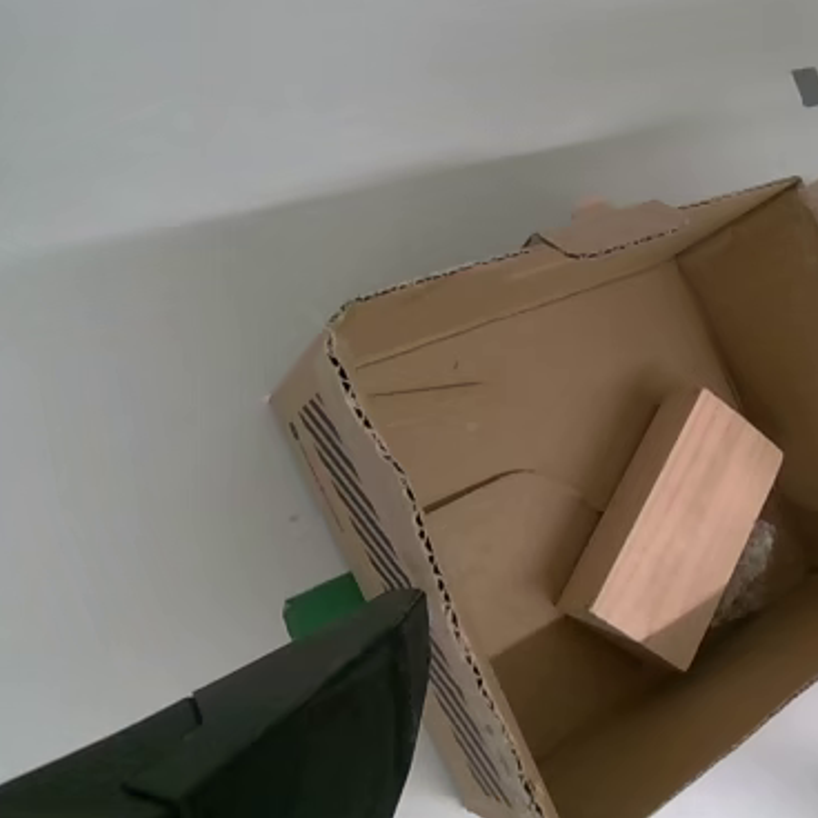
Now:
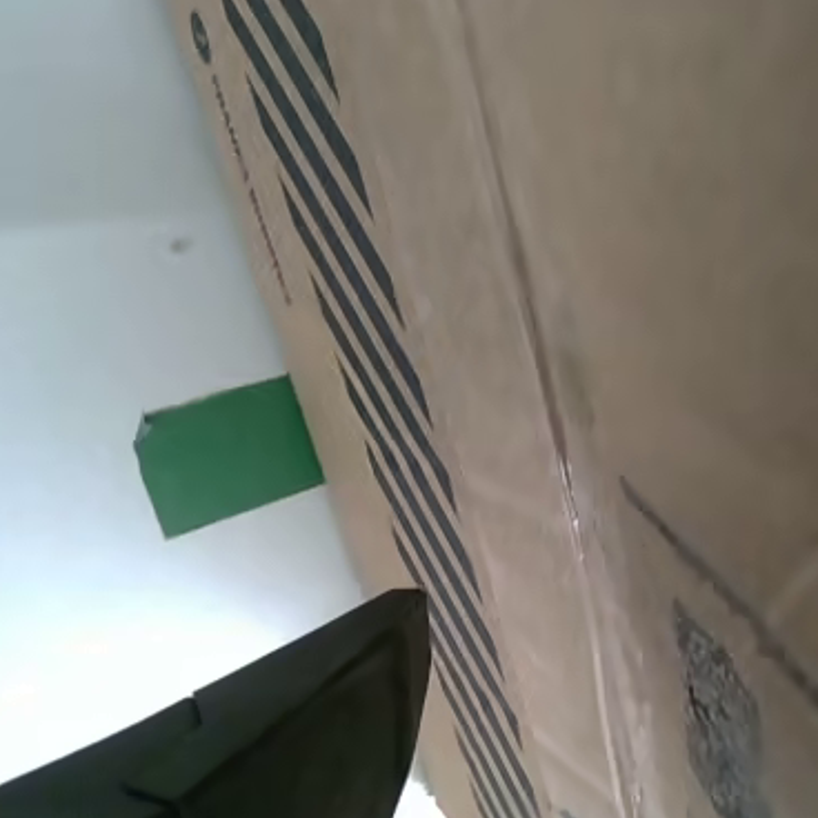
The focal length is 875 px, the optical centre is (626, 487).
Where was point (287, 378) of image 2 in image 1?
[350, 573]
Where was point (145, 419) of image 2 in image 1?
[286, 601]
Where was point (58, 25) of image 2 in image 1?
[237, 439]
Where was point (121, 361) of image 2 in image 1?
[273, 575]
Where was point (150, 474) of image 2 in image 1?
[290, 628]
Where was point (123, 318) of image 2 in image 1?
[272, 556]
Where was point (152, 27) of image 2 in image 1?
[273, 430]
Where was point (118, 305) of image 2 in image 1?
[270, 550]
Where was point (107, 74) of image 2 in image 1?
[257, 453]
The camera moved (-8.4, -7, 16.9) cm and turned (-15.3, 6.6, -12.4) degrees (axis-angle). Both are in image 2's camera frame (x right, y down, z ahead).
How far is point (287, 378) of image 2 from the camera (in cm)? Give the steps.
Match in image 1: (350, 573)
Lens distortion: small
Corrected for the turn = (350, 573) rotated by (15.3, -6.6, 12.4) degrees = (241, 260)
Shift in y = 260 - 378 = -118 px
Pixels from centre = 260 - 487 = -227 px
Depth = (focal length · move down - pixels from centre · move ahead) / shift = (875 · (-7) - (-227) · 16.9) / (-118) = (-6125 - (-3836.3)) / (-118) = -2288.7 / (-118) = 19.4 cm
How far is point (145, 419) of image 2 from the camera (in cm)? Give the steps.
Match in image 1: (286, 601)
Lens distortion: small
Corrected for the turn = (286, 601) rotated by (15.3, -6.6, 12.4) degrees = (167, 275)
Shift in y = 275 - 419 = -144 px
Pixels from centre = 275 - 487 = -212 px
Depth = (focal length · move down - pixels from centre · move ahead) / shift = (875 · (-7) - (-212) · 16.9) / (-144) = (-6125 - (-3582.8)) / (-144) = -2542.2 / (-144) = 17.7 cm
